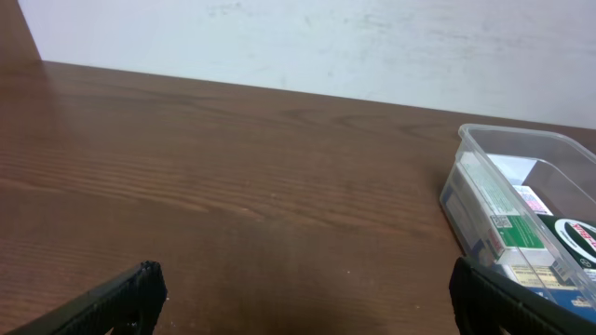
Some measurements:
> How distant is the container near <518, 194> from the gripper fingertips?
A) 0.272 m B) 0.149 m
A) 0.272 m
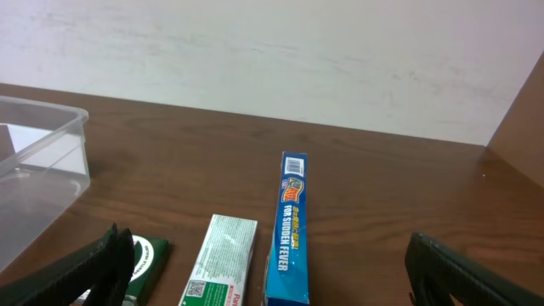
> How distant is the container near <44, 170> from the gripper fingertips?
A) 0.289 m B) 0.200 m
A) 0.289 m
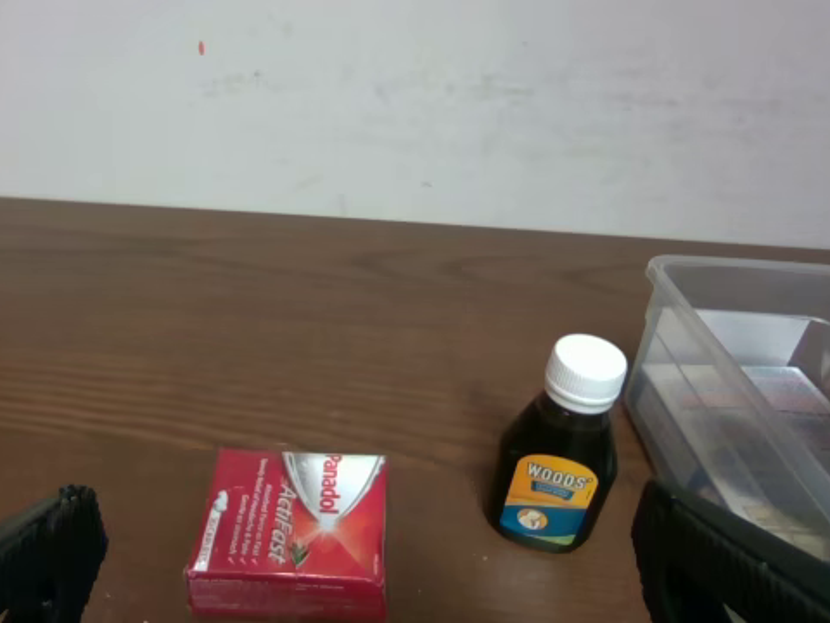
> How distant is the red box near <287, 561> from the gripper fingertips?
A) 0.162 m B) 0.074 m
A) 0.162 m
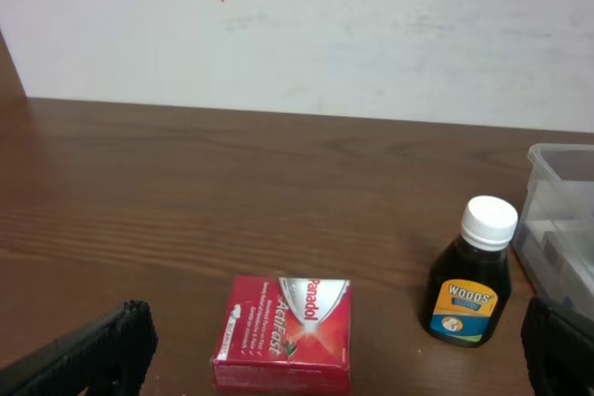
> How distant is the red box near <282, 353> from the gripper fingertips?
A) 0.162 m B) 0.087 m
A) 0.162 m
